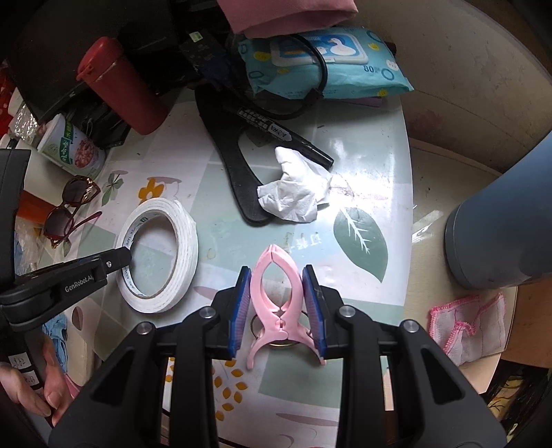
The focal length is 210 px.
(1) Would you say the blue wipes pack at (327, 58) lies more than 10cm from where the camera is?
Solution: Yes
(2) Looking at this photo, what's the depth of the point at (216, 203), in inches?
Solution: Estimated at 7.4in.
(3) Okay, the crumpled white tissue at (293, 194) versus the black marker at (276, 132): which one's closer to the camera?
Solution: Going with the crumpled white tissue.
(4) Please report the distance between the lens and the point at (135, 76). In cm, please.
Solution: That's 16.8cm.
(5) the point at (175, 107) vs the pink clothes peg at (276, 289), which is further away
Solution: The point at (175, 107) is deeper.
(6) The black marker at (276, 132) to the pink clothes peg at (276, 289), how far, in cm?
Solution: Approximately 13.7cm.
